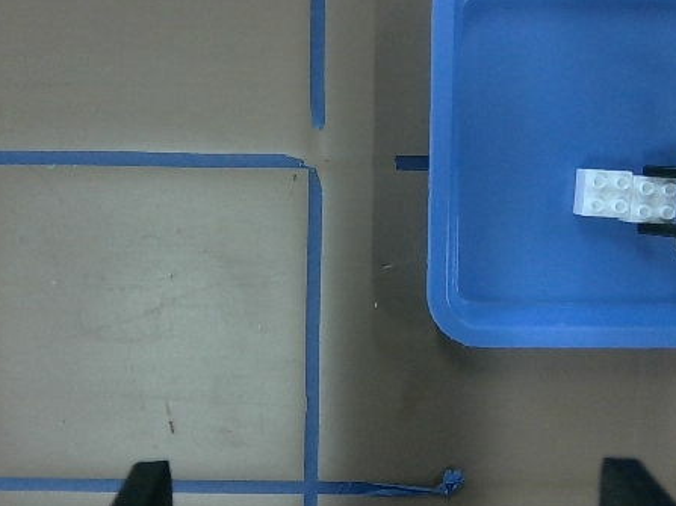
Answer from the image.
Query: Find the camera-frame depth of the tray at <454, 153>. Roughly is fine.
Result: 489mm
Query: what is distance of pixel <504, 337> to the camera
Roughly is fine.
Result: 480mm
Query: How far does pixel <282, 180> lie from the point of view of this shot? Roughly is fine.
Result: 495mm
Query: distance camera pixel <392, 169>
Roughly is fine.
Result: 495mm
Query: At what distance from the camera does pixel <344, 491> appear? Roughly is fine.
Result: 528mm
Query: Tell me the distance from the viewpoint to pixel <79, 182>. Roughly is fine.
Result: 495mm
